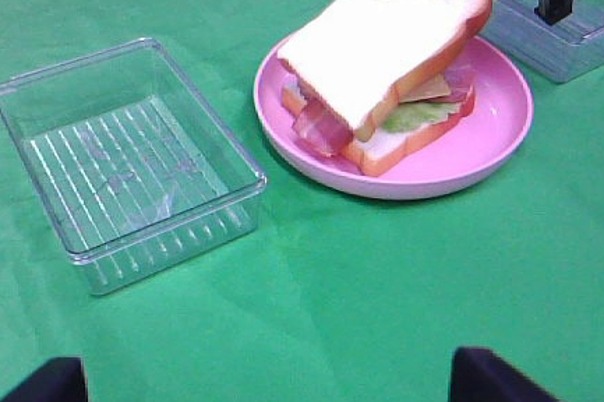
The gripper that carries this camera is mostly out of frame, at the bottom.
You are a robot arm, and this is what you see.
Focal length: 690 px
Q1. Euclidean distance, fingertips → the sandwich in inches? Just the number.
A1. 14.5

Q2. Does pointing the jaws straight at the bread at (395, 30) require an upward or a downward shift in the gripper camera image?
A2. up

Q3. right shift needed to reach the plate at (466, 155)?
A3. yes

